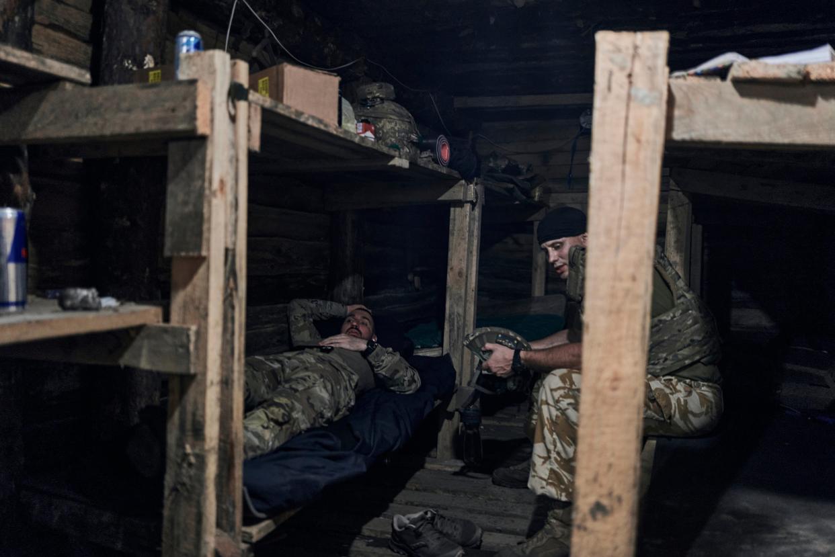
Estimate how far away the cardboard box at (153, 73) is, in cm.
287.1
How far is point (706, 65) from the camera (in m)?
1.994
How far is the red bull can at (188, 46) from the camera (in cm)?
263.5
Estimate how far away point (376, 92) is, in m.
4.895
